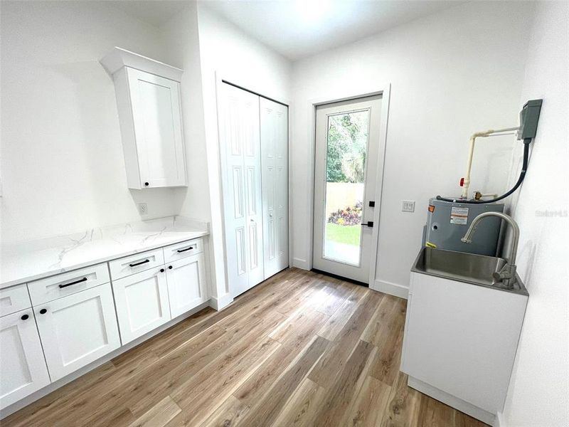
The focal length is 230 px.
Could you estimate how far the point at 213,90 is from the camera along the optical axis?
204cm

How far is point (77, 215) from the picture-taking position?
1883 millimetres

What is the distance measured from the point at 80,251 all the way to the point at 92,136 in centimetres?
98

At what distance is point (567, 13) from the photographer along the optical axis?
3.34 feet

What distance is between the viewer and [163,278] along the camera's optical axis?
1.94m

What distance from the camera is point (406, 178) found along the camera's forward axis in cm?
231

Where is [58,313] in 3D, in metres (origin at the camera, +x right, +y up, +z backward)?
(-1.43, -0.63, -1.43)

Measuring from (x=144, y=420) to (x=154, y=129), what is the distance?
210cm

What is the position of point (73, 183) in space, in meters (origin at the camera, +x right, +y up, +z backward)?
(-1.73, 0.25, -1.85)

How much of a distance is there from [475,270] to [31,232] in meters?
3.26

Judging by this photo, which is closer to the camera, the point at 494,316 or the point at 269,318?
the point at 494,316

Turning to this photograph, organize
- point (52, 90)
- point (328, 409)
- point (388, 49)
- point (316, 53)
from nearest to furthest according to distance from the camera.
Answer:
point (328, 409)
point (52, 90)
point (388, 49)
point (316, 53)

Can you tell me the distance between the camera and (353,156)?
2680 mm

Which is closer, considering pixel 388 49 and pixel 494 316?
pixel 494 316

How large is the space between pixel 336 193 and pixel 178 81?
2063 millimetres

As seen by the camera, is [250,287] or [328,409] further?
[250,287]

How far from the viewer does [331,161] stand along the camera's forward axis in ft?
9.31

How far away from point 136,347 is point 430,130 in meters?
3.24

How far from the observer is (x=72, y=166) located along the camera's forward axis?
1.84 m

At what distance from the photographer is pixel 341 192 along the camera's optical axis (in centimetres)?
283

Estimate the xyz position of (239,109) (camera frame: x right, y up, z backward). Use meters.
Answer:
(-0.46, 1.06, -2.30)

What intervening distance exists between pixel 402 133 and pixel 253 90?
1.61 meters

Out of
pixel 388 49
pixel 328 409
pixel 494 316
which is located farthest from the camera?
pixel 388 49
